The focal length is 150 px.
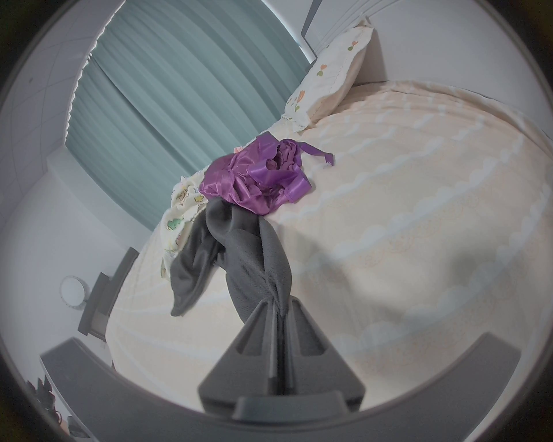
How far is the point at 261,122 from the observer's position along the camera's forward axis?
123.8 cm

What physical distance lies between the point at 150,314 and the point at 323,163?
0.54 m

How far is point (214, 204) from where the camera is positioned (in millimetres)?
219

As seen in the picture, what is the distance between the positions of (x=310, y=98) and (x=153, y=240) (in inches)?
50.67

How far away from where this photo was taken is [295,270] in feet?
0.48

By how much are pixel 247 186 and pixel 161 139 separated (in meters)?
1.79

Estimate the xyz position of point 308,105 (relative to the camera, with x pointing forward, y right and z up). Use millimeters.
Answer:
(368, 97, 344)

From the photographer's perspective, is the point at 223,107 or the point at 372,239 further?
the point at 223,107

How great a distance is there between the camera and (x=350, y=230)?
0.14m

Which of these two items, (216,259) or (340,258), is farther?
(216,259)

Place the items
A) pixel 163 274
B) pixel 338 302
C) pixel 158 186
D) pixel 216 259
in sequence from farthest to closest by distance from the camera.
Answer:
1. pixel 158 186
2. pixel 163 274
3. pixel 216 259
4. pixel 338 302

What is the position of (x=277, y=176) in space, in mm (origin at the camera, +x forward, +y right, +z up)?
(231, 2, 71)

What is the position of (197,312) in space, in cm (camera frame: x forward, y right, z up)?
(19.1, -12.0, -13.9)

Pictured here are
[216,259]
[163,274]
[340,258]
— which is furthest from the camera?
[163,274]

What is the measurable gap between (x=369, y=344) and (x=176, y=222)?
1.189 ft

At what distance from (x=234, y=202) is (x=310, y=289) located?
0.16 meters

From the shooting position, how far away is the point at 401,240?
4.00 inches

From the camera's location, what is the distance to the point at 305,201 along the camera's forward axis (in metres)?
0.21

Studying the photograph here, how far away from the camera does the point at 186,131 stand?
1241mm

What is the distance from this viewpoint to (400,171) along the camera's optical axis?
138mm

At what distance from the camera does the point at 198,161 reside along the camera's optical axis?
1485 mm

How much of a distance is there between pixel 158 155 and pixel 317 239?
203.4cm

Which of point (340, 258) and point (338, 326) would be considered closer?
point (338, 326)
